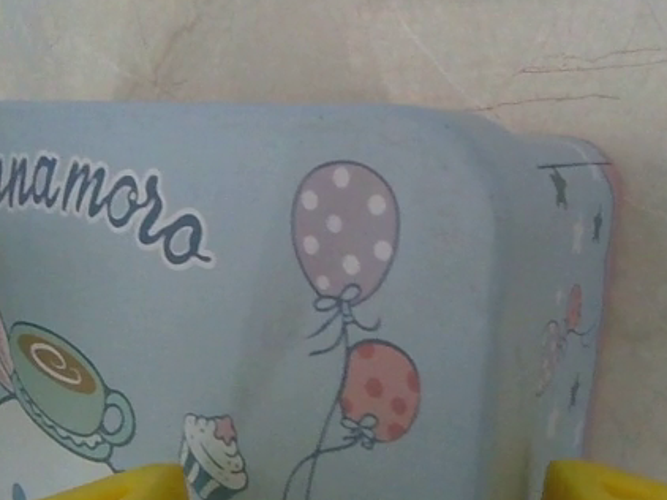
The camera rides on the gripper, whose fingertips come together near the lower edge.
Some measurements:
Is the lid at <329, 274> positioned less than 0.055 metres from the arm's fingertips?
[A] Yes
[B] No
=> [A] Yes
